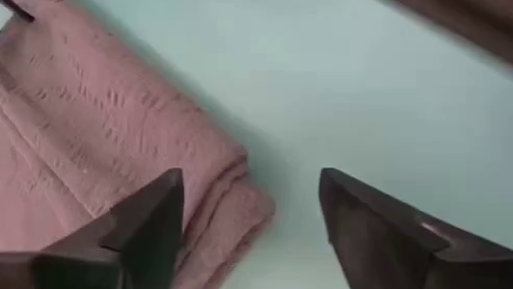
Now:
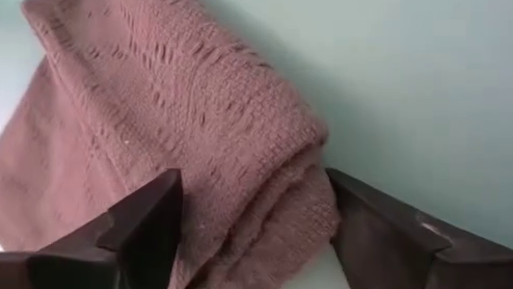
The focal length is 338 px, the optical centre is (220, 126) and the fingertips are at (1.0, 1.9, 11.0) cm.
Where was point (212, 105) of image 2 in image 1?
[162, 140]
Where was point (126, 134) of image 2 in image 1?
[83, 164]
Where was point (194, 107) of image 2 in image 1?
[147, 142]
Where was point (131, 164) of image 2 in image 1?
[90, 189]
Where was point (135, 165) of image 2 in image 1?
[95, 190]
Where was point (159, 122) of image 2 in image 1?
[113, 153]
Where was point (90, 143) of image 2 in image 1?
[37, 176]
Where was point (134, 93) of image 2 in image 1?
[87, 130]
